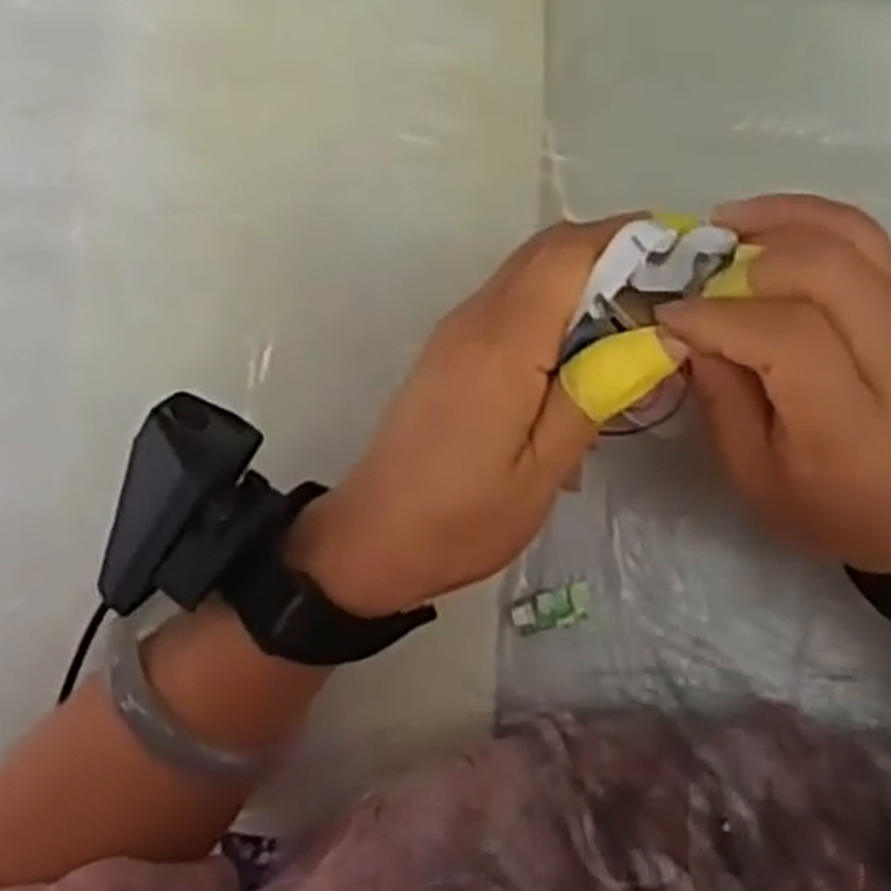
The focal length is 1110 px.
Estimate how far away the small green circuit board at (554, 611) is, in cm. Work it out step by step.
Edges: (509, 619), (590, 598)
Physical size ≈ 3.3 cm
Apparent size = √((590 - 509)² + (619 - 598)²) = 84 px
Depth = focal length · physical size / apparent size = 1110 · 3.3 / 84 = 43.6 cm
